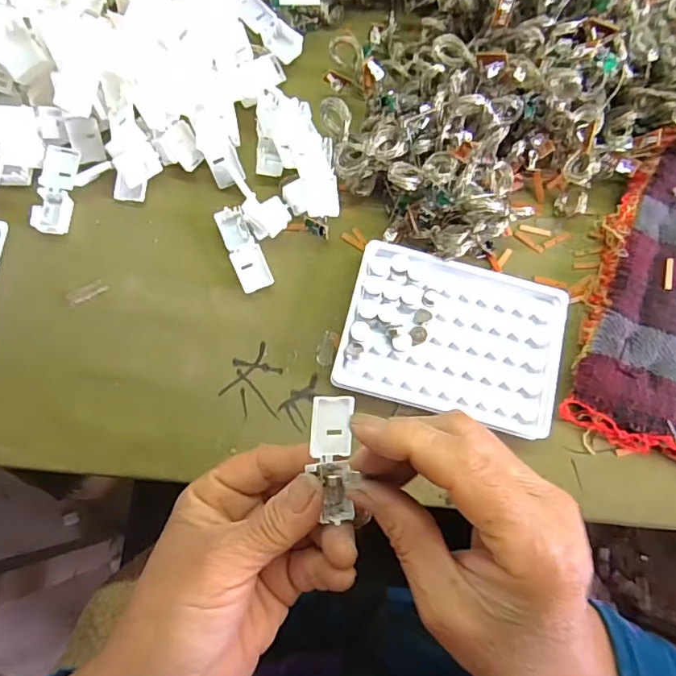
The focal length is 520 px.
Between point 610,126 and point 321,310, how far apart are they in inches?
9.30

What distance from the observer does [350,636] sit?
0.344 meters

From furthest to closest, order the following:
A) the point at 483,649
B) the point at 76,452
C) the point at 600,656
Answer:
the point at 76,452, the point at 600,656, the point at 483,649

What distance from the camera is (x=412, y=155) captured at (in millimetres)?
326

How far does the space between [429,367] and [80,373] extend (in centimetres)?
20.5

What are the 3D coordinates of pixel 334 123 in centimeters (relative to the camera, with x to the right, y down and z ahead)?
(-0.2, -13.7, 33.2)

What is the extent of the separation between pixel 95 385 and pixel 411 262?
0.202m

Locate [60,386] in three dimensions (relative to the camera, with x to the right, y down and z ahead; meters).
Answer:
(-0.160, 0.028, 0.299)

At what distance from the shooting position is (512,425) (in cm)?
30.9

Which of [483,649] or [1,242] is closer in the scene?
[483,649]

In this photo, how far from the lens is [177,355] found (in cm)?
31.1

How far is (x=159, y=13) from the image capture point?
320 mm

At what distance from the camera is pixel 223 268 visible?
33.0cm

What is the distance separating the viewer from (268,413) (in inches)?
12.27

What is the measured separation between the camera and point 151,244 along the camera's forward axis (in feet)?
1.083

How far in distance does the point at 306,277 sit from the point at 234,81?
0.140 meters

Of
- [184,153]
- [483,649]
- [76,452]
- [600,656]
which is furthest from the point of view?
[184,153]

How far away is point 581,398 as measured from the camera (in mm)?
319

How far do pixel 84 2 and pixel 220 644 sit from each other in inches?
13.96

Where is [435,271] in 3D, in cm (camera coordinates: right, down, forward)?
(6.1, -4.1, 32.6)

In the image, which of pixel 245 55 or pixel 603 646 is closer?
pixel 603 646

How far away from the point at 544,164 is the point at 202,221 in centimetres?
23.6

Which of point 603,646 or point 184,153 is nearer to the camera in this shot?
point 603,646
